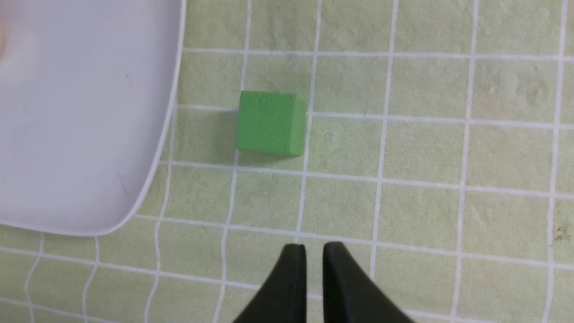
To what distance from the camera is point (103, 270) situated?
289 millimetres

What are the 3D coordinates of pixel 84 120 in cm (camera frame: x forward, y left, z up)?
(29.6, 15.3, 3.5)

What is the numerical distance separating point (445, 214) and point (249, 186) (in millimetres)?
124

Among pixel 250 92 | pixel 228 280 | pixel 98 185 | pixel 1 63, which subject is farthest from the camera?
pixel 1 63

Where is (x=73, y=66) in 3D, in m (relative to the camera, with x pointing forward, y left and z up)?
(0.301, 0.163, 0.076)

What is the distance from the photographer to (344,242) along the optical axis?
25.4 centimetres

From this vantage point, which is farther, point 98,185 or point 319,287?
point 98,185

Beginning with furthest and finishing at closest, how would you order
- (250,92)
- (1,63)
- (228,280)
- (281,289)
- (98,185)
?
1. (1,63)
2. (98,185)
3. (228,280)
4. (250,92)
5. (281,289)

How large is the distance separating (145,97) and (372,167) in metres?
0.165

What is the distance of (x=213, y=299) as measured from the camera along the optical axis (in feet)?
0.886

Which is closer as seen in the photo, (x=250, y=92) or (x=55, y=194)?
(x=250, y=92)

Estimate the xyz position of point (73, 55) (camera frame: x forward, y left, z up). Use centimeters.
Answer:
(30.2, 16.4, 8.4)

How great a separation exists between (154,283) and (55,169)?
0.112 m

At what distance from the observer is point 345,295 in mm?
85

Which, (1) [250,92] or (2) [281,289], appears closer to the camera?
(2) [281,289]

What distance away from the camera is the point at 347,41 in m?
0.262

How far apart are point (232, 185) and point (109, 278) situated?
0.365 feet

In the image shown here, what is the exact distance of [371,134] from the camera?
254mm

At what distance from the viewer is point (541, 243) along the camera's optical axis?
9.04 inches

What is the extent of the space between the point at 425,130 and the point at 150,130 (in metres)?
0.182

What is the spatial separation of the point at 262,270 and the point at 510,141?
0.557 ft

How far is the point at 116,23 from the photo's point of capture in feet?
0.969

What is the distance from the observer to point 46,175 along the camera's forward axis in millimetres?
300
